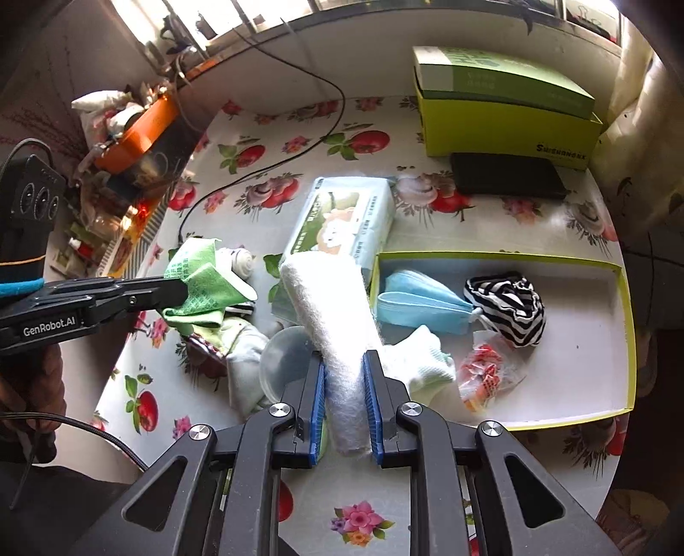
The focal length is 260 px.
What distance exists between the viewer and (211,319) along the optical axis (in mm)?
155

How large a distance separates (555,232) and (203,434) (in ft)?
1.180

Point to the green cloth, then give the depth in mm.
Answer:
(197,278), 155 mm

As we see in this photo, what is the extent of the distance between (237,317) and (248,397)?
9.7 centimetres

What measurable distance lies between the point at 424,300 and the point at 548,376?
0.482ft

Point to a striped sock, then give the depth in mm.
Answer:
(508,303), 194 mm

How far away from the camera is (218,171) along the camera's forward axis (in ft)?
1.530

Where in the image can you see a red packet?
(487, 372)

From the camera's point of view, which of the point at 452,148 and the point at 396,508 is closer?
the point at 396,508

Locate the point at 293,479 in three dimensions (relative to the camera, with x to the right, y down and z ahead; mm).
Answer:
(-49, 193, 216)

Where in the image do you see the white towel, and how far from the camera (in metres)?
(334, 299), 0.120 metres

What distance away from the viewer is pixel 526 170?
0.262m

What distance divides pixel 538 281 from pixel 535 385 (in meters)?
0.105

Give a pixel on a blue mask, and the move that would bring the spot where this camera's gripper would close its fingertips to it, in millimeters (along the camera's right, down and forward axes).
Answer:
[419,301], offset (67, -27, 92)

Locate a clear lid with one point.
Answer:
(286, 359)

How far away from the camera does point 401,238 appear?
28.7 cm

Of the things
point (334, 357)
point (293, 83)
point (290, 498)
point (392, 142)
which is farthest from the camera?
point (293, 83)

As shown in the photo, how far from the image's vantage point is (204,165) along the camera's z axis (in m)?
0.458

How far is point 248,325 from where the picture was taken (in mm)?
275

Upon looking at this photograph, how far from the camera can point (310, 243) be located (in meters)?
0.235

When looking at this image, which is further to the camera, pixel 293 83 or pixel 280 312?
pixel 293 83

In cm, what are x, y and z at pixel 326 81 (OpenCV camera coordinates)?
(-2.9, -40.9, 39.3)

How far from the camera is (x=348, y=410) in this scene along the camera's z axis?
0.106m
